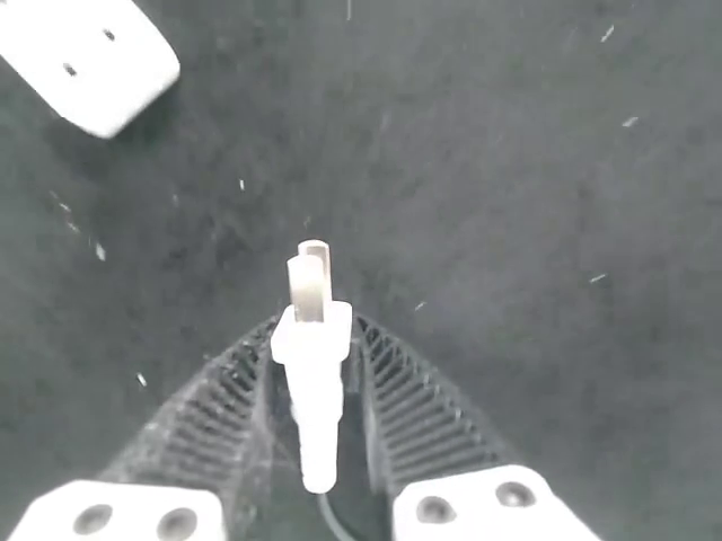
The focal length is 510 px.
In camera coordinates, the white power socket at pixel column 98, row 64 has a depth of 0.119 m.
